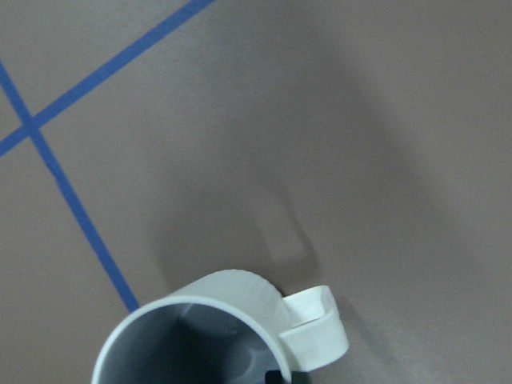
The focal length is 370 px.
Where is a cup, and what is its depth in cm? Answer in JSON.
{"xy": [225, 330], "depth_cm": 24.6}
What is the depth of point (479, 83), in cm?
23.7
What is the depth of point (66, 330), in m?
0.289
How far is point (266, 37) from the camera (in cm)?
25.9
